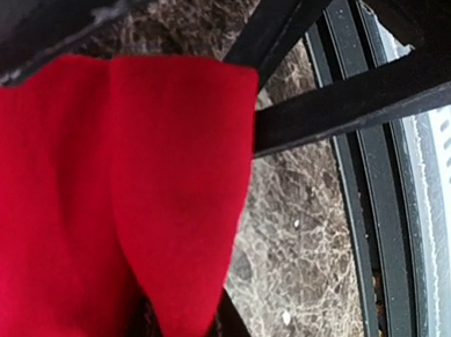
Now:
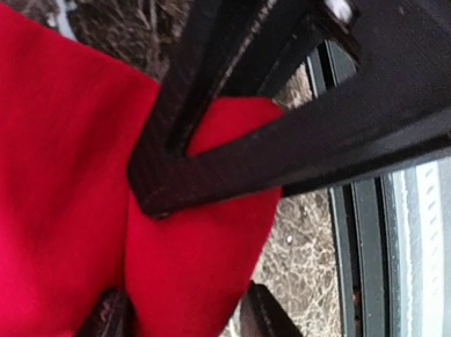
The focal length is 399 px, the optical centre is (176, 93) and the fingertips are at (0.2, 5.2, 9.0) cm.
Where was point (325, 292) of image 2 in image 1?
[341, 277]
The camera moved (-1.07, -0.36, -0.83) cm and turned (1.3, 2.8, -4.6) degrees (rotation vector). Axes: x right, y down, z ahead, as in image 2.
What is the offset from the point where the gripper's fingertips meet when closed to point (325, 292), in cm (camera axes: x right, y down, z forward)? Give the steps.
Match in image 1: (341, 277)
Lens distortion: too large to triangulate
Depth ≈ 14.5 cm
Right of the camera ≈ 6.3 cm
Down from the camera ≈ 8.4 cm
Offset = (right, down, depth) − fingertips = (6.3, 8.4, 14.5) − (0.2, 5.2, 9.0) = (6.1, 3.2, 5.5) cm
Would the fingertips close on that exact spot? no
